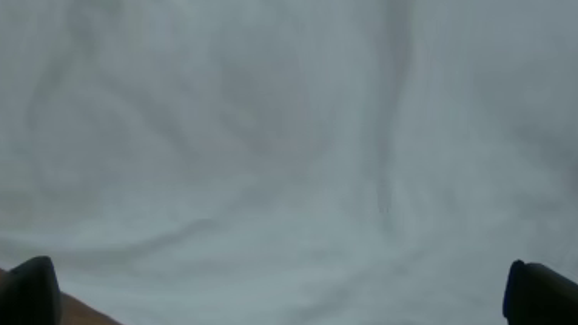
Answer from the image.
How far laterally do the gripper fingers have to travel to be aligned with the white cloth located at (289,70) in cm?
Left 0.2 cm.

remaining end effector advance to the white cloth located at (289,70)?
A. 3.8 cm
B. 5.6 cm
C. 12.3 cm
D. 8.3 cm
C

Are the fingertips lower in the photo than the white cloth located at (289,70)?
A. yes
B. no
A

